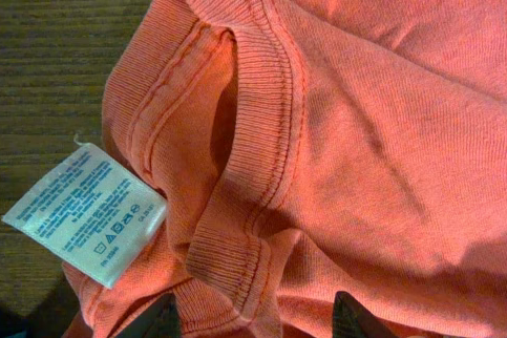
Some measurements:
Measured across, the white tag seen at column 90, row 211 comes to 3.8 cm.
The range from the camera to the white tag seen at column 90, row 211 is 10.1 cm.
